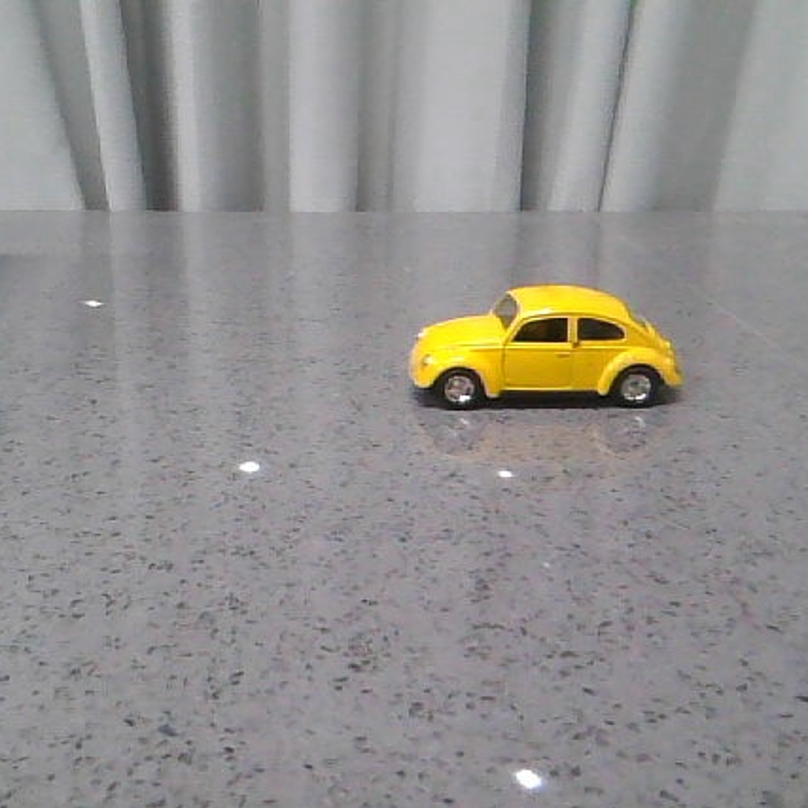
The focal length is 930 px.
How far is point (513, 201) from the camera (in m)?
0.756
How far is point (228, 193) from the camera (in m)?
0.779
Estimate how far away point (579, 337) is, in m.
0.354
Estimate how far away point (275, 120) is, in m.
0.827
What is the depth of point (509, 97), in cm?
71.6
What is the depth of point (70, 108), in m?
0.790
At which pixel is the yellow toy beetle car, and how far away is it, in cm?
(555, 335), 35.4 cm
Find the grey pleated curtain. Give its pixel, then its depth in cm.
(69, 106), 78.9 cm
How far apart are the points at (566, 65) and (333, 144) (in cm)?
19.4
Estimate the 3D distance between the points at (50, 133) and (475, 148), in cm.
33.4
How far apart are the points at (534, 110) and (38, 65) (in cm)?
39.6
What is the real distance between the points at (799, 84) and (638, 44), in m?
0.155
